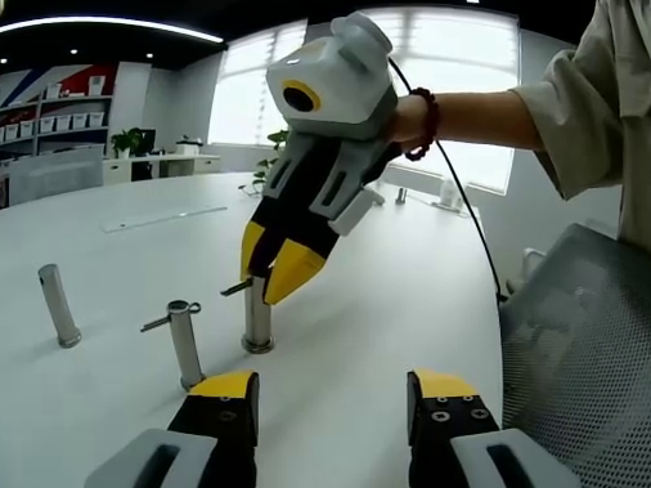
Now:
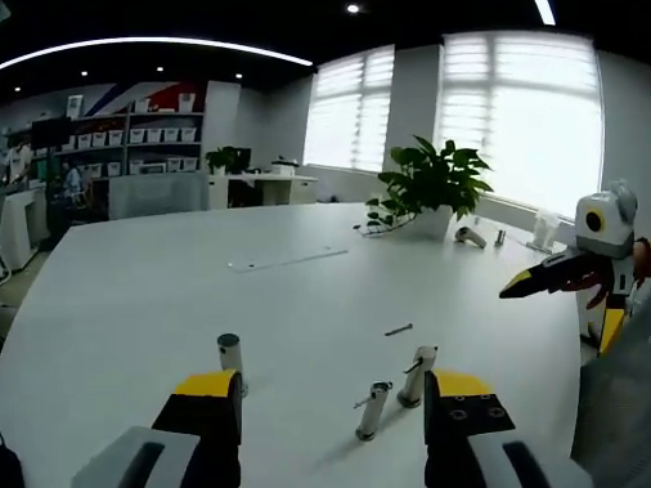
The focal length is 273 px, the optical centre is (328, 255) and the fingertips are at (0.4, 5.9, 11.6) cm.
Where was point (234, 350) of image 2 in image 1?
[53, 279]
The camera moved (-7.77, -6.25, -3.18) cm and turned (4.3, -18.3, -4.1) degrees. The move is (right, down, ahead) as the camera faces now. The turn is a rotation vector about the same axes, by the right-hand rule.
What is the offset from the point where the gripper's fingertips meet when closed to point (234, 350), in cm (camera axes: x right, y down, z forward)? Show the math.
Match in image 1: (53, 279)
Lens distortion: too large to triangulate
Depth ~ 20.7 cm
Right of the camera ~ -7.8 cm
Down from the camera ~ 7.9 cm
Offset = (right, down, depth) - fingertips = (-7.8, 7.9, 20.7) - (0.4, 5.9, 11.6) = (-8.2, 2.0, 9.1) cm
Between the fingers? no
